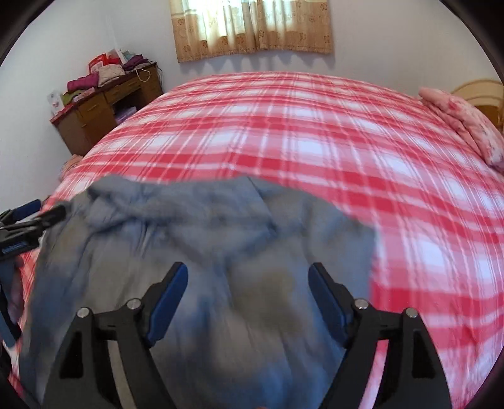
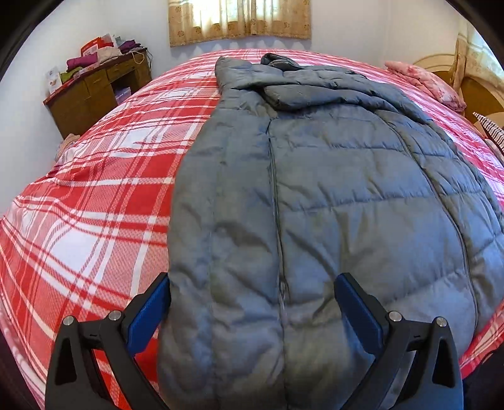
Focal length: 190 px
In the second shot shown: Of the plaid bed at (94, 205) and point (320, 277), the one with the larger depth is the plaid bed at (94, 205).
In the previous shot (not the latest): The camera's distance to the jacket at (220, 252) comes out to 6.9 inches.
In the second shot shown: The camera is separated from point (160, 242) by 5.4 inches.
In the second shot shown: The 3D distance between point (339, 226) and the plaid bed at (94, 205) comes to 9.1 inches.
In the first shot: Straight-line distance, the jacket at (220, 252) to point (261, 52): 77.1 inches.
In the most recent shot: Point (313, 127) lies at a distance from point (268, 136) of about 2.0 inches.
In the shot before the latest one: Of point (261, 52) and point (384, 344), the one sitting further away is point (261, 52).
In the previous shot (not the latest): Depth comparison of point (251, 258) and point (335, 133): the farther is point (335, 133).
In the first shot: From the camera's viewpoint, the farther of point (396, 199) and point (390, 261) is point (396, 199).
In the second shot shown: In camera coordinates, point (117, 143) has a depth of 8.3 inches.
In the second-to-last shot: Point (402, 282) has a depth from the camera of 5.8 inches.
